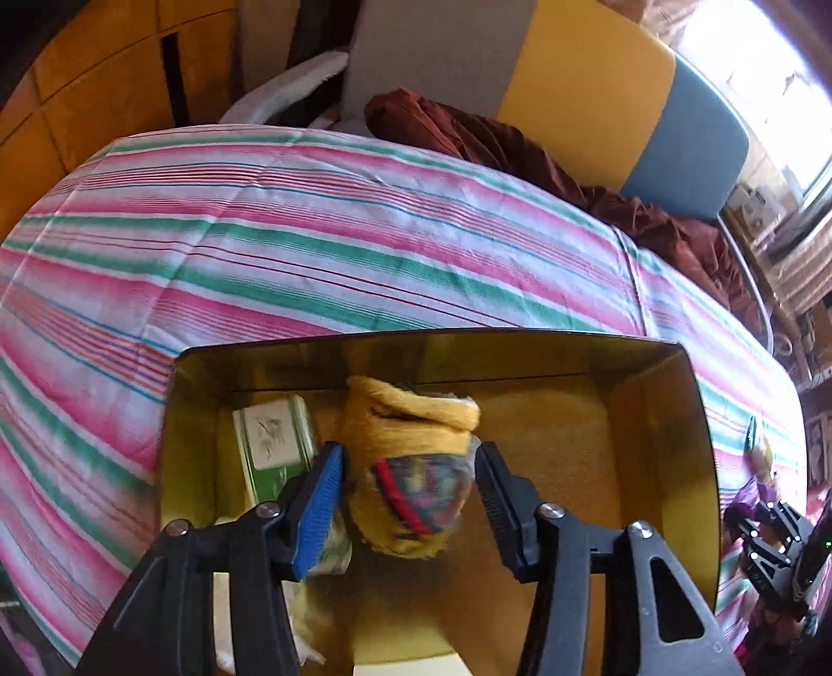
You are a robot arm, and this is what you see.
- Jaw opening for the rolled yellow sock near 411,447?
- It measures about 4.6 cm.
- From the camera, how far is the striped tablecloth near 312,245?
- Looks like 19.2 cm.
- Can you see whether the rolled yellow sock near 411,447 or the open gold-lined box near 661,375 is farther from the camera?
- Looks like the open gold-lined box.
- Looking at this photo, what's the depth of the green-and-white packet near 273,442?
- Approximately 11.0 cm.
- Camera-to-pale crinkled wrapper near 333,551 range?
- Looks like 10.2 cm.
